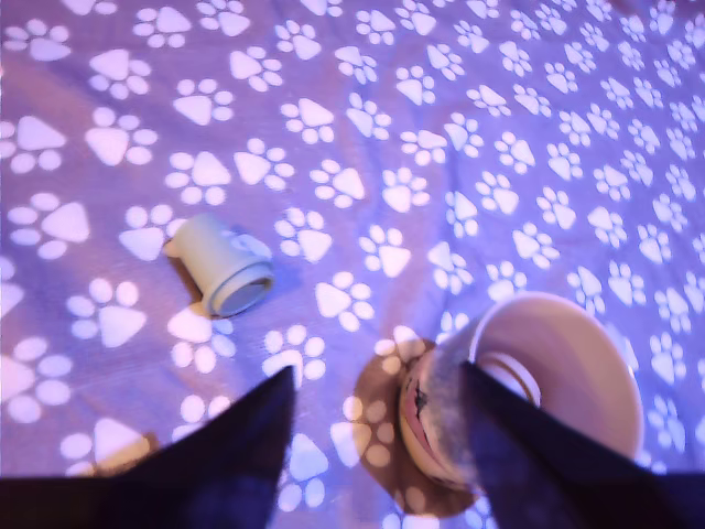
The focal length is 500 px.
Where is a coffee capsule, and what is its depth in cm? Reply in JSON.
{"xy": [223, 265], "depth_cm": 22.1}
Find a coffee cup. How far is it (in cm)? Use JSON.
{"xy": [551, 379], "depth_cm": 24.4}
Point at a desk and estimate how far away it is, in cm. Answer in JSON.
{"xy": [574, 132], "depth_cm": 39.0}
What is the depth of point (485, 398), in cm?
10.4
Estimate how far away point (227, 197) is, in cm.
26.5
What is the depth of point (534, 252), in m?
0.327
